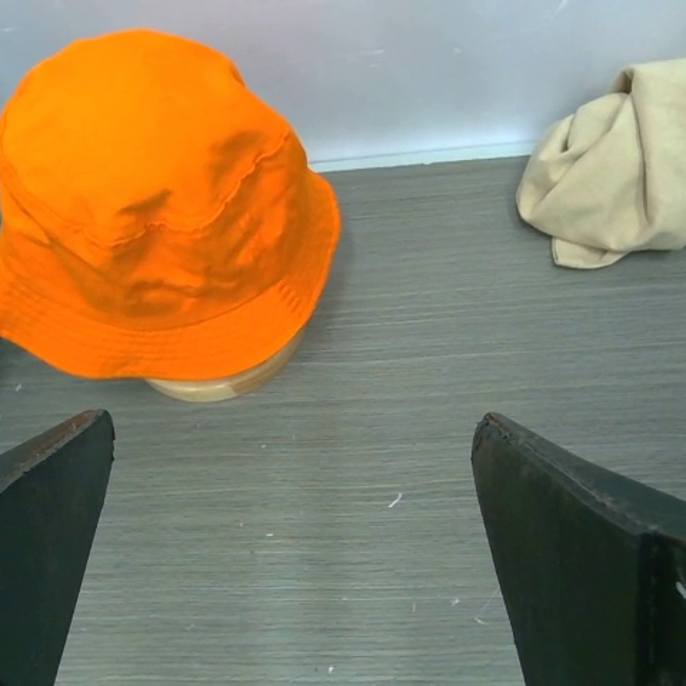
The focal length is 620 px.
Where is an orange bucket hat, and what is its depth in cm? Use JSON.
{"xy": [153, 272], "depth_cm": 34.1}
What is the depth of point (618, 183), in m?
0.449
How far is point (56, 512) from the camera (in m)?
0.115
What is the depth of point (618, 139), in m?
0.446
